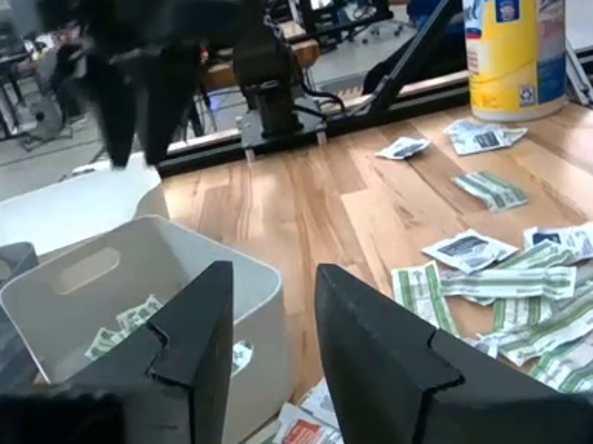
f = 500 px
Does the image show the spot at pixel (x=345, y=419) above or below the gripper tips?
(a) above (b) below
(b)
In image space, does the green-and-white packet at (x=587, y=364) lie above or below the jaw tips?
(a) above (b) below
(b)
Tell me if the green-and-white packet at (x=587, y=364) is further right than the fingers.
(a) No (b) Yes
(b)
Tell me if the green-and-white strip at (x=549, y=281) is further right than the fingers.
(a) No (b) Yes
(b)
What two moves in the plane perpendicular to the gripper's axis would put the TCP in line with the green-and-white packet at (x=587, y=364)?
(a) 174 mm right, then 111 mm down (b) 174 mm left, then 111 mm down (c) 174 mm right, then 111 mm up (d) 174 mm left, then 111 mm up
(a)
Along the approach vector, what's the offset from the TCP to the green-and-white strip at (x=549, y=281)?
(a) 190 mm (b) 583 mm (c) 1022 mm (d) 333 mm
(a)
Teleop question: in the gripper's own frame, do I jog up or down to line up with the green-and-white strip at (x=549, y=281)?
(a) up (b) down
(b)
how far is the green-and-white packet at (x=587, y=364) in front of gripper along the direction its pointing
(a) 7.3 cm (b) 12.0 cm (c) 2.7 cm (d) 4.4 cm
(b)
